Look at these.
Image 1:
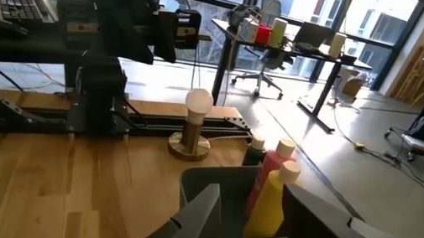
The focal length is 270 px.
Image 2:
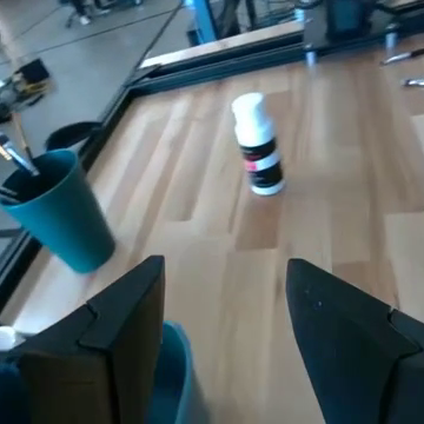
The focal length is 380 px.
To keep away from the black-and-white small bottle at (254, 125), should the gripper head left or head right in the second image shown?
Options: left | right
left
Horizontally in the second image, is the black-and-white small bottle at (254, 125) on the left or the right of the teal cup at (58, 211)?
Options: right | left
right
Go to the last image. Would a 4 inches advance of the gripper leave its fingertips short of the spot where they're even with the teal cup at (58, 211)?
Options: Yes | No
Yes
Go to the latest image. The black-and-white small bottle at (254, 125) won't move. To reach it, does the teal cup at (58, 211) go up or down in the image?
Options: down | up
up
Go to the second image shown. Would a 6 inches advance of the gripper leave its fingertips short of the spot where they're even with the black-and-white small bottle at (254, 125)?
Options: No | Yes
Yes
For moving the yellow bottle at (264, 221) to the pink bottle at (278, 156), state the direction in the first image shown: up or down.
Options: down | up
up
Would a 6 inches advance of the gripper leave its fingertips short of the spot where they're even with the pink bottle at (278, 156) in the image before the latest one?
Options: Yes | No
Yes
